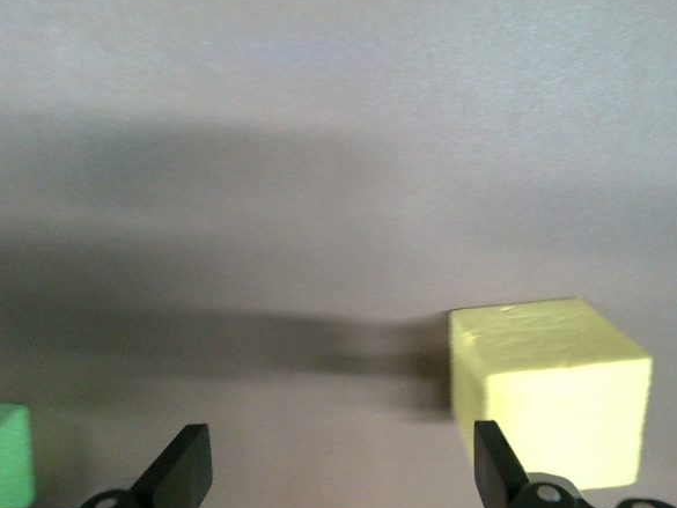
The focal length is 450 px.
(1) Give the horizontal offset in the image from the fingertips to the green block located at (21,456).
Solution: 0.169 m to the left
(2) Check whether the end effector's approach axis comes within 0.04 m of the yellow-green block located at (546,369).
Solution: no
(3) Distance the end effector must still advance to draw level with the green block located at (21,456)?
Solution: roughly 0.061 m
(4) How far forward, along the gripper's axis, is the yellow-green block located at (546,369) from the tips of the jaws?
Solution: roughly 0.009 m
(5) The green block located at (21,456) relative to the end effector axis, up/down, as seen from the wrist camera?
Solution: 0.046 m down
